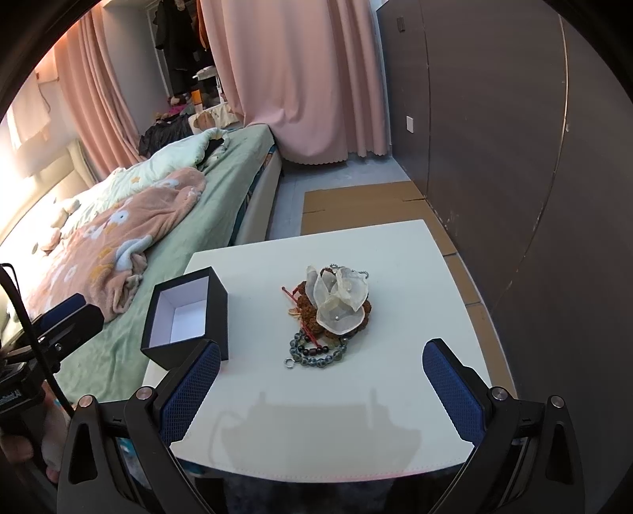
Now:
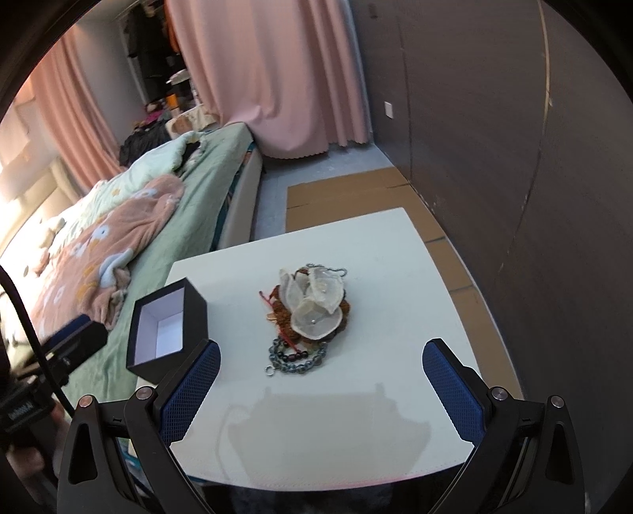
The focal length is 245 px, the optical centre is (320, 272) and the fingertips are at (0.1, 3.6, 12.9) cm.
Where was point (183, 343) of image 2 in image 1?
[205, 330]
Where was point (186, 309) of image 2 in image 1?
[210, 297]
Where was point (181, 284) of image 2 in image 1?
[205, 272]
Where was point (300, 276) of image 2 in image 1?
[326, 274]
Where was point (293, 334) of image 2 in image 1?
[317, 328]
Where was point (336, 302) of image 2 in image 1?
[361, 301]
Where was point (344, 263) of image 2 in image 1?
[366, 266]
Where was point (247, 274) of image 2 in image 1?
[270, 270]
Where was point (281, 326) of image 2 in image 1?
[304, 321]
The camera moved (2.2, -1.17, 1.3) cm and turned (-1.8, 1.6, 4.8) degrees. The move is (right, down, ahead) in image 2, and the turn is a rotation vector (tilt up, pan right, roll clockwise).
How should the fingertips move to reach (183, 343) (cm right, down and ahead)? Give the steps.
In image 1: (205, 330)
Lens distortion: too large to triangulate
Estimated depth ≈ 23.4 cm
Right of the camera ≈ -15.3 cm
Down from the camera ≈ 7.9 cm
Offset = (right, down, depth) - fingertips = (-15.3, 7.9, 23.4) - (0.1, 3.6, 12.9) = (-15.4, 4.3, 10.5) cm
Is that point where the fingertips would close? no
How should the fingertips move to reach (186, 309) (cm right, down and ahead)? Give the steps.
In image 1: (210, 297)
Lens distortion: too large to triangulate
Estimated depth ≈ 26.9 cm
Right of the camera ≈ -16.6 cm
Down from the camera ≈ 4.6 cm
Offset = (right, down, depth) - fingertips = (-16.6, 4.6, 26.9) - (0.1, 3.6, 12.9) = (-16.7, 1.0, 14.0) cm
Is that point where the fingertips would close? no
